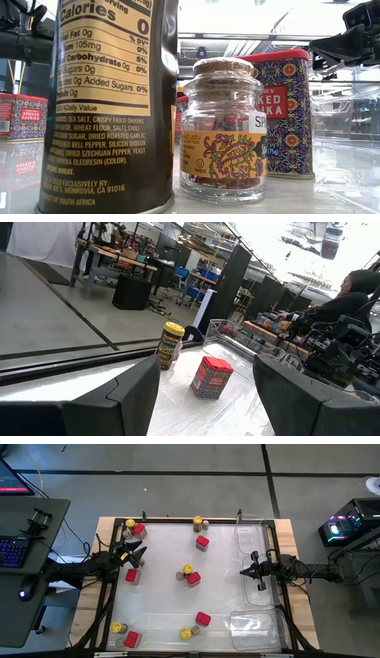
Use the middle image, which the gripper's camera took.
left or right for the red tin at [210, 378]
right
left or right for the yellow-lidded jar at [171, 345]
left
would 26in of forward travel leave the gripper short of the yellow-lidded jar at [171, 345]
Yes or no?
No.
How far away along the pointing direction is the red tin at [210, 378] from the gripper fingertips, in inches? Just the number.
9.7
